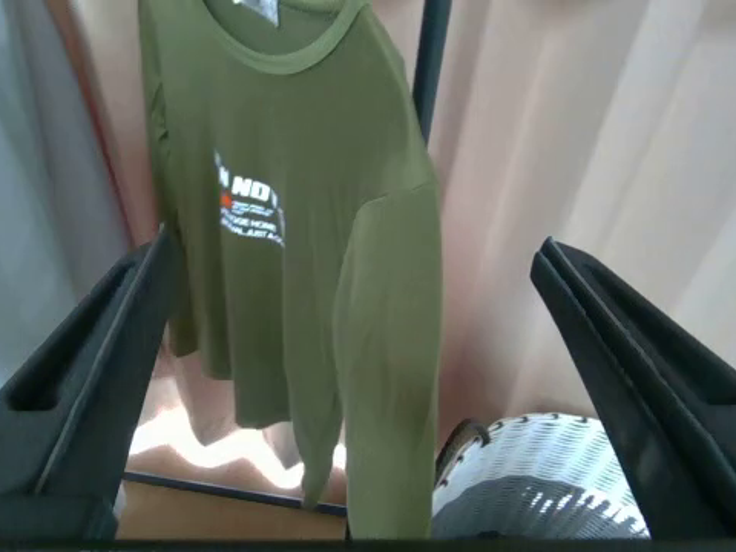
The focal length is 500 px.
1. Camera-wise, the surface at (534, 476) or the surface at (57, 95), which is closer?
the surface at (57, 95)
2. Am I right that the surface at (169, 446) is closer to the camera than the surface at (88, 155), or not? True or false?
false
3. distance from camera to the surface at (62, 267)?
558 millimeters
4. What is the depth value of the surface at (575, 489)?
792 millimeters
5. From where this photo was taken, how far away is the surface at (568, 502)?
806 millimeters
